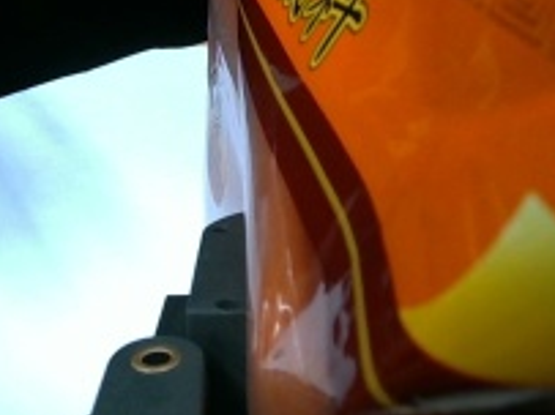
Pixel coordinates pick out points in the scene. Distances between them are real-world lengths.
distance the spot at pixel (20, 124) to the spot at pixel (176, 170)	17.0 cm
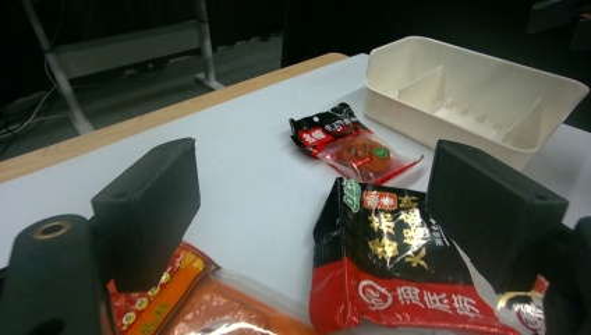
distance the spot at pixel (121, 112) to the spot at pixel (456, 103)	170.5 cm
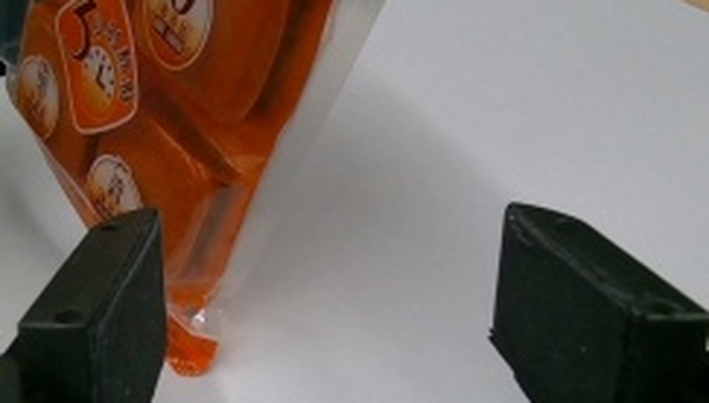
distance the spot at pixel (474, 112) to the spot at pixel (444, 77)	4.4 cm
